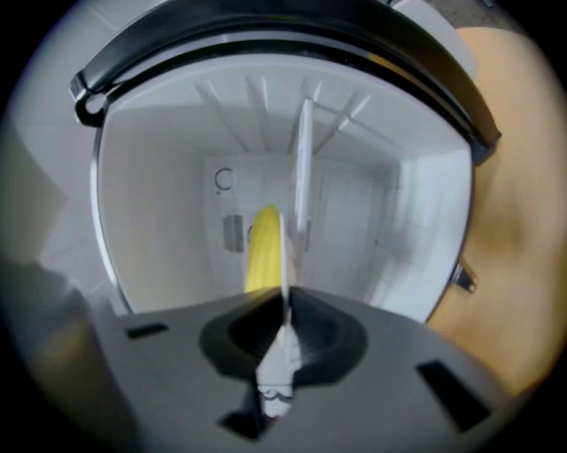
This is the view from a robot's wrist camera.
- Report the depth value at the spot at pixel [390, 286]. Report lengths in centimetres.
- It's about 21.2 centimetres away.
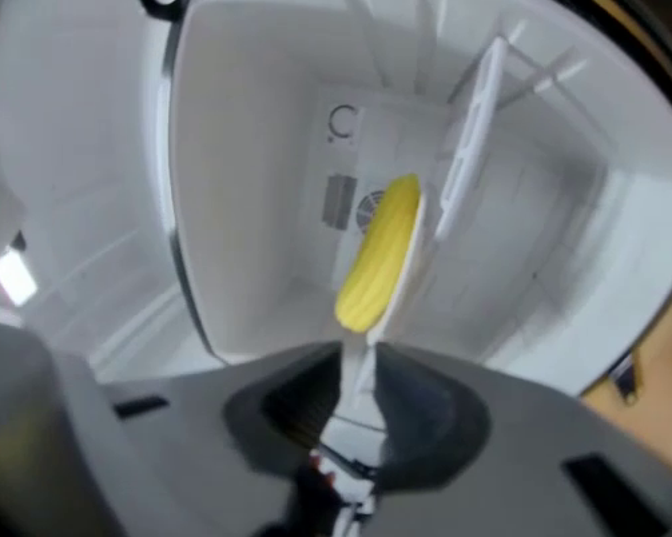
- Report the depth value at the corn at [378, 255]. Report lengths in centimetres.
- It's about 15.6 centimetres away.
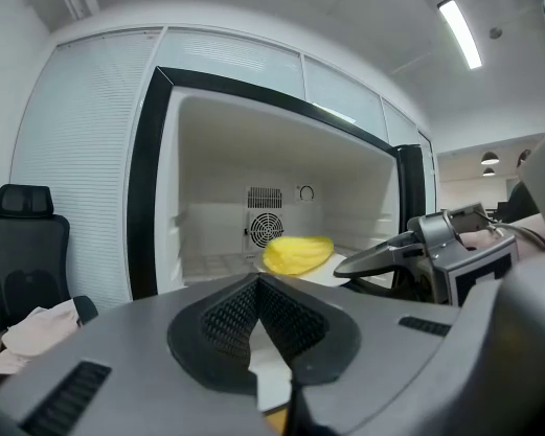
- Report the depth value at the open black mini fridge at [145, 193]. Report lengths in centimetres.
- It's about 8.9 centimetres away.
